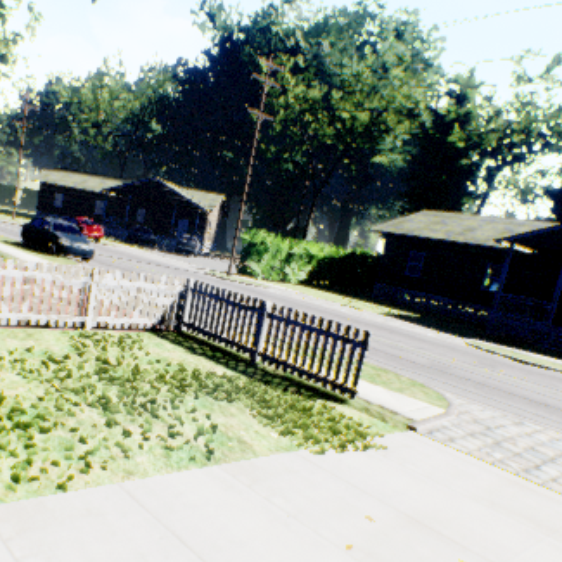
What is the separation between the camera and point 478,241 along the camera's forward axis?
34432 millimetres

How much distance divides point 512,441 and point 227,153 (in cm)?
6417

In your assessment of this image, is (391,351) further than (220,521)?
Yes

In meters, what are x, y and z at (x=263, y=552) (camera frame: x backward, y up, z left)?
(-4.32, -2.22, 0.15)

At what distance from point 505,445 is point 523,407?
3774 millimetres

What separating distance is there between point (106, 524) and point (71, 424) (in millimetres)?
2117

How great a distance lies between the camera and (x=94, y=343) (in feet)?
32.2

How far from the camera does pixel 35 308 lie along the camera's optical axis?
10071 mm

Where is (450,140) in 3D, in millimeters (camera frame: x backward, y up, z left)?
(-60630, 13637, -16458)

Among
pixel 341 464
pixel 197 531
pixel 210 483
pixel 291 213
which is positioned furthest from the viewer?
pixel 291 213

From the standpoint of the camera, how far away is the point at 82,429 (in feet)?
19.3

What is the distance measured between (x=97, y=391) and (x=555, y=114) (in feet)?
198

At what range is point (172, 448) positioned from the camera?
587cm

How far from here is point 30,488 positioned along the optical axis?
4.39m

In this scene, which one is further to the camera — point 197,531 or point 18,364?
point 18,364

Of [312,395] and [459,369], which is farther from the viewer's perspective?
[459,369]

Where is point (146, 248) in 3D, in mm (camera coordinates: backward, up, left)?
(-47677, 2720, 11956)

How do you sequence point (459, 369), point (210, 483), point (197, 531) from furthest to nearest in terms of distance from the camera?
point (459, 369) → point (210, 483) → point (197, 531)

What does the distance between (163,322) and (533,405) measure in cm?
837

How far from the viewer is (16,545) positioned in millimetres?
3578

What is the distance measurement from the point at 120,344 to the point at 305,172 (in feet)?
159

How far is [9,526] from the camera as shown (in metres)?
3.78

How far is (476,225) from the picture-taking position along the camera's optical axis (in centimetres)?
3808
